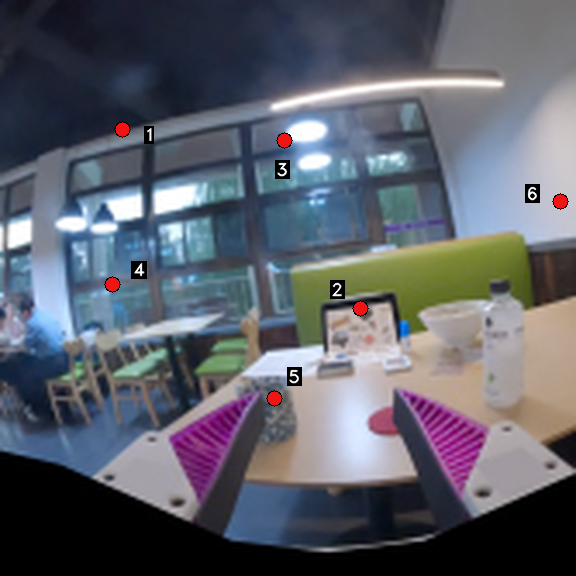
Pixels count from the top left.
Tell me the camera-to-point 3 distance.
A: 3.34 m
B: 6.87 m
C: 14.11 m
A: 3.34 m
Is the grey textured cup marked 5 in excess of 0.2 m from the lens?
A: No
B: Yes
B: Yes
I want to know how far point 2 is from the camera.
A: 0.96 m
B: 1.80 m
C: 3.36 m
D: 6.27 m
A: 0.96 m
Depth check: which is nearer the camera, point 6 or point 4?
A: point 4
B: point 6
B: point 6
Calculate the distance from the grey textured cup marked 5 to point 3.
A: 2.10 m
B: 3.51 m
B: 3.51 m
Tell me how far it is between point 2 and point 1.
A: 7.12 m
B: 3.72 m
B: 3.72 m
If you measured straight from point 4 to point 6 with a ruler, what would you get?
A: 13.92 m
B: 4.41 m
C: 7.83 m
B: 4.41 m
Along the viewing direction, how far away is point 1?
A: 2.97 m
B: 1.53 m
A: 2.97 m
